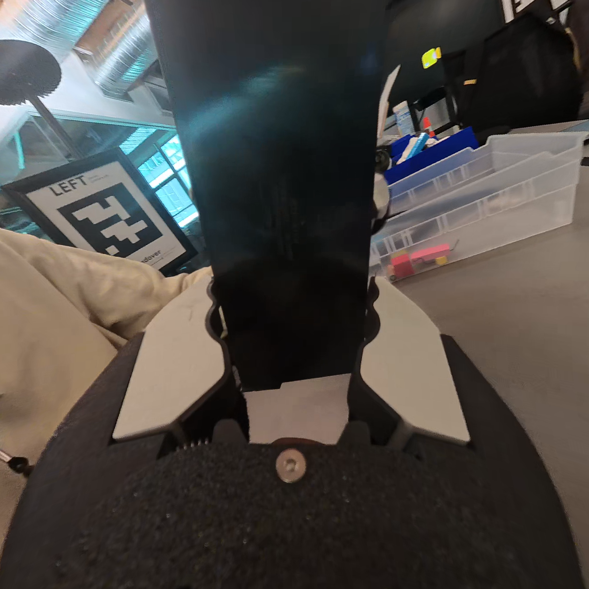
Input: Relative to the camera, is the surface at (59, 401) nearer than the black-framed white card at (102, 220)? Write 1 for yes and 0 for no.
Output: 1
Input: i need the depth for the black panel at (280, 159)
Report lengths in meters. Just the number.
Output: 0.09
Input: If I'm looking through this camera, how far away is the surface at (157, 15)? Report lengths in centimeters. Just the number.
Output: 7
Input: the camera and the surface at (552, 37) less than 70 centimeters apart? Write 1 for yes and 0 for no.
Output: 0
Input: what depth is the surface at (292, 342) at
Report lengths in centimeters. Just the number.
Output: 13
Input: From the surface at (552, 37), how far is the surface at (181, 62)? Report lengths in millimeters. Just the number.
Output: 1777
